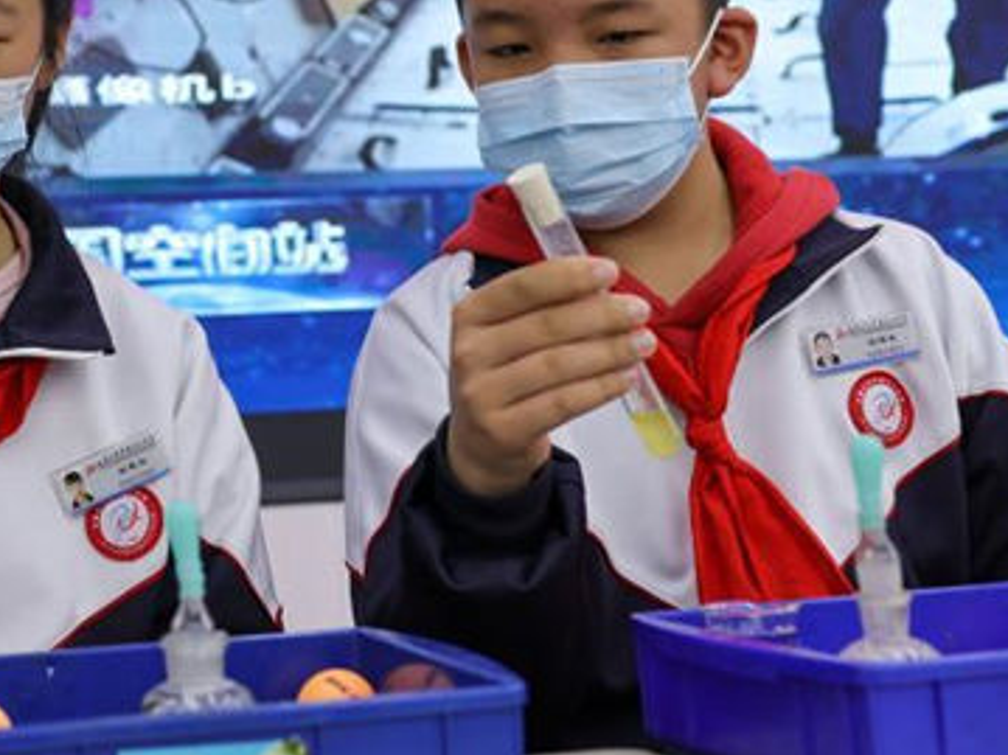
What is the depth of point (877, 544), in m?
1.068
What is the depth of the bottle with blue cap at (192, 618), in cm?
99.7
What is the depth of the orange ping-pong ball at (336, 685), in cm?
103.7
